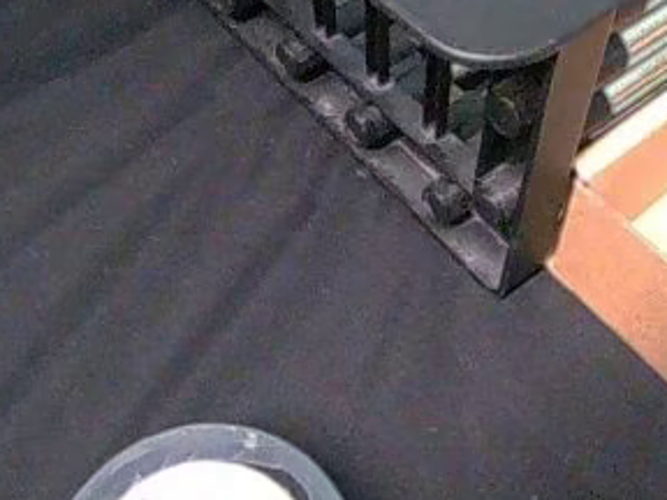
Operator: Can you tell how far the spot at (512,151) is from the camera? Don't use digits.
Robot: nineteen centimetres
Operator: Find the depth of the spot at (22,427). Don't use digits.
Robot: twenty-one centimetres
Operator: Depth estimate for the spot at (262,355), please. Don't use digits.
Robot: twenty-two centimetres
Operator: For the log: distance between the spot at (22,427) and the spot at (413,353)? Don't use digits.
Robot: nine centimetres
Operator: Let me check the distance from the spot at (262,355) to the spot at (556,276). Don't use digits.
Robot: seven centimetres
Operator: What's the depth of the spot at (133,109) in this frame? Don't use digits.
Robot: twenty-six centimetres
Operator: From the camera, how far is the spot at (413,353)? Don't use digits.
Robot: twenty-one centimetres
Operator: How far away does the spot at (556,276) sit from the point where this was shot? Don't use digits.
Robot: twenty-two centimetres
